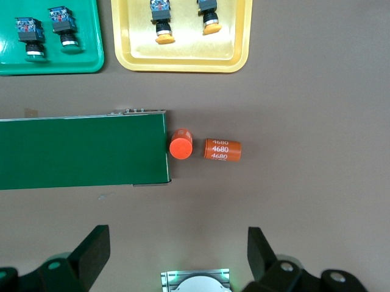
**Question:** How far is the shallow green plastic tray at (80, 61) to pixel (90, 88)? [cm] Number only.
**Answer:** 5.7

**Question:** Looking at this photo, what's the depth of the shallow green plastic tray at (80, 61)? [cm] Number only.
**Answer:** 49.3

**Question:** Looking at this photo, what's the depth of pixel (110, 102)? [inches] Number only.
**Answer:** 20.6

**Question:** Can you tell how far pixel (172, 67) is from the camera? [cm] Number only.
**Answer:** 48.2

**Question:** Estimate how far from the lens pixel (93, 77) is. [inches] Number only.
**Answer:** 19.9

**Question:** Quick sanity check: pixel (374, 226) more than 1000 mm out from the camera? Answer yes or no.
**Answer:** no

